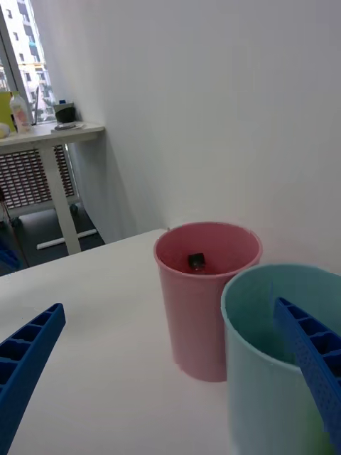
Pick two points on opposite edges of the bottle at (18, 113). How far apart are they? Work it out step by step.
True span ≈ 7.0 cm
Opposite edges: (14, 115), (27, 110)
Span in the image = √((27 - 14)² + (115 - 110)²) = 14 px
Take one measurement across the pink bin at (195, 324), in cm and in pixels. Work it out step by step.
True span ≈ 25.9 cm
Opposite edges: (176, 362), (215, 222)
Span in the image = √((215 - 176)² + (362 - 222)²) = 145 px
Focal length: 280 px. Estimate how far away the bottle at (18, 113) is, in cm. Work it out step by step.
Depth = focal length × true span / span in the image = 280 × 7.0 / 14 = 140.0 cm
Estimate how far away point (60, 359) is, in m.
0.537
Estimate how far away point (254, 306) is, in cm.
38.4
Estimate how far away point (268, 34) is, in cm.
42.8
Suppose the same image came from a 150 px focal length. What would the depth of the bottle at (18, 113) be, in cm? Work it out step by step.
Depth = focal length × true span / span in the image = 150 × 7.0 / 14 = 75.0 cm
